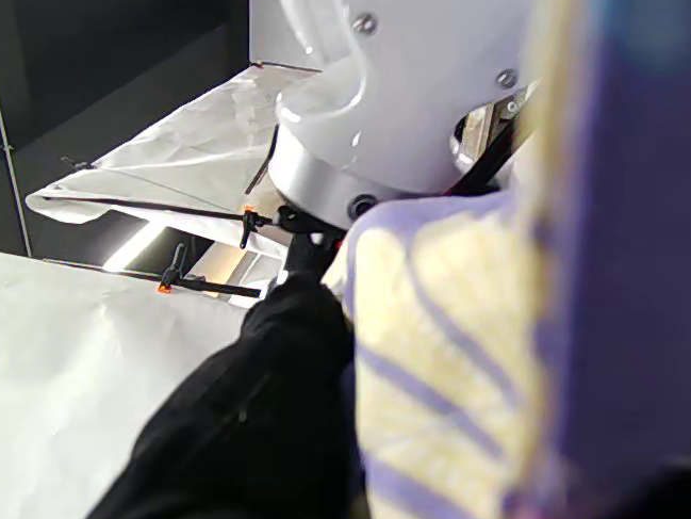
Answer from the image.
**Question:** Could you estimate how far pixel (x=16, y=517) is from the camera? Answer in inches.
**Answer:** 30.1 in.

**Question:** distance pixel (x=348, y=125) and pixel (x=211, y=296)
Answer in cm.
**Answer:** 94.1 cm.

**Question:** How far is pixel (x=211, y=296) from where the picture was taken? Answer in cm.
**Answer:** 109.4 cm.

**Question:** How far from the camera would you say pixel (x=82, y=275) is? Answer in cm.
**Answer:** 109.1 cm.

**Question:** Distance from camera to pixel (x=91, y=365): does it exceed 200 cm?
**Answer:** Nope.

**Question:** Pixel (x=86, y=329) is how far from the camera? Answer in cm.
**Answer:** 98.7 cm.

